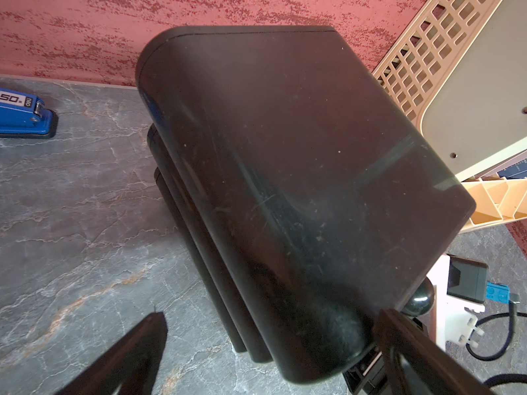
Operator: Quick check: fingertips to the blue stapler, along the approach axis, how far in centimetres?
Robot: about 17.6 cm
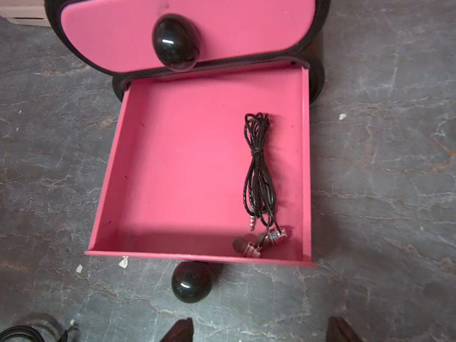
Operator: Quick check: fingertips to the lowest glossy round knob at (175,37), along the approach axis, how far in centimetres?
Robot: about 10.9 cm
